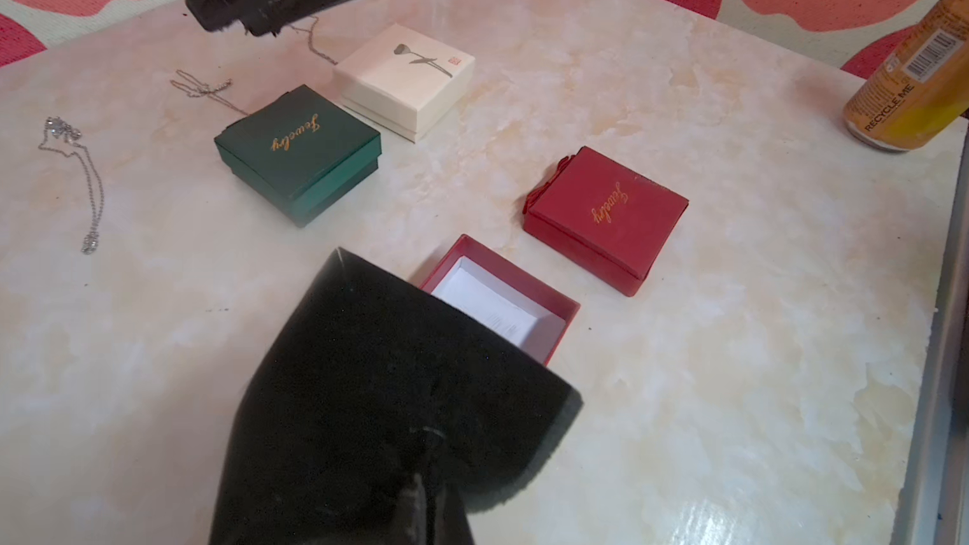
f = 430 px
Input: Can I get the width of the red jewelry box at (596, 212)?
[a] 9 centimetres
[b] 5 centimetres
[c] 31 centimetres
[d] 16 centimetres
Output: a
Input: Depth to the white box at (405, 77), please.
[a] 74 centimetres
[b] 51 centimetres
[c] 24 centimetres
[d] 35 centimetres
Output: d
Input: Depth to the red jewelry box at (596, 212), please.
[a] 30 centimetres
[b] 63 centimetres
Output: a
